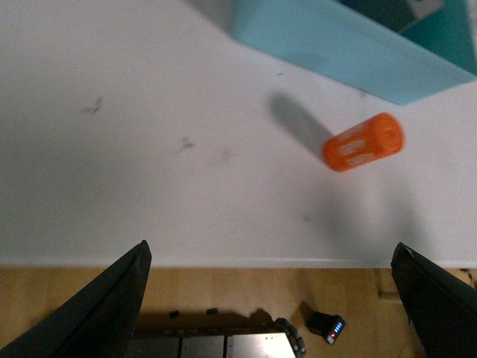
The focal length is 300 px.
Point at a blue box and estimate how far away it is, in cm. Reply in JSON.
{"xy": [416, 65], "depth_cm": 34.6}
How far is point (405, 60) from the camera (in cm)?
33.9
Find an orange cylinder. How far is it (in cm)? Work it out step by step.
Position in the image: (376, 138)
Opposite edges: (326, 163), (400, 126)
Apparent size = sqrt((400 - 326)^2 + (163 - 126)^2) = 83 px
Physical size ≈ 8.9 cm
Depth = focal length * physical size / apparent size = 300 * 8.9 / 83 = 32.2 cm
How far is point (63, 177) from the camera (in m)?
0.24
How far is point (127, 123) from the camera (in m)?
0.28
